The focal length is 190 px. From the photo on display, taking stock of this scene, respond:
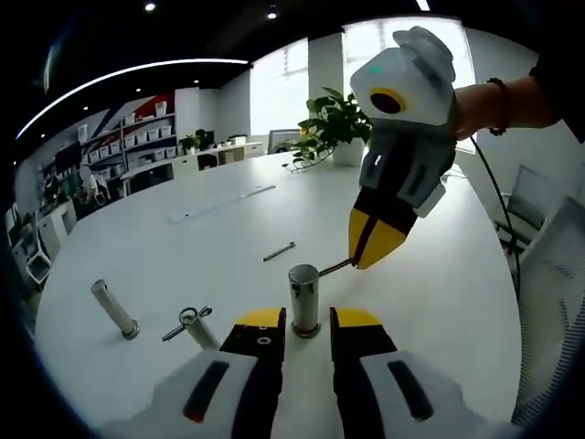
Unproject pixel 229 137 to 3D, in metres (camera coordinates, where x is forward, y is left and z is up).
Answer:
(3.610, 1.571, 1.812)

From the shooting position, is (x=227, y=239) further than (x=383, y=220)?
Yes

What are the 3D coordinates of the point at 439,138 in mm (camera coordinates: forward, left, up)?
(111, -104, 65)

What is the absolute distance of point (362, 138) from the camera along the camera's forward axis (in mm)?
659

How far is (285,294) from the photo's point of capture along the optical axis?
0.188 meters

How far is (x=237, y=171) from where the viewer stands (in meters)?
0.764

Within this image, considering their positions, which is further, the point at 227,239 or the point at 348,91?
the point at 348,91

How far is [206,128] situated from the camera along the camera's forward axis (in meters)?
4.410

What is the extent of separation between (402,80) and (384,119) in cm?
4.8

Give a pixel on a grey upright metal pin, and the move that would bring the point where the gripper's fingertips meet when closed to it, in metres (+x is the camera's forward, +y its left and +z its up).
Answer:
(303, 296), offset (0.005, 0.003, 0.010)

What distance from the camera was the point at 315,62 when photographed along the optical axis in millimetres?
2227

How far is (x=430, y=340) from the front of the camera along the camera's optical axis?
0.120 metres

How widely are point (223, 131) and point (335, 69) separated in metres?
3.778

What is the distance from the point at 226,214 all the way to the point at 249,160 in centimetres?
79.3

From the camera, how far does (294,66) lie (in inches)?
103.67

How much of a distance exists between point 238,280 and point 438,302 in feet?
0.736

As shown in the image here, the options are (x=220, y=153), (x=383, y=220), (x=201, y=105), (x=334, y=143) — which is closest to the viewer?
(x=383, y=220)

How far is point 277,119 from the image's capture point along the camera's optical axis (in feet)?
11.063
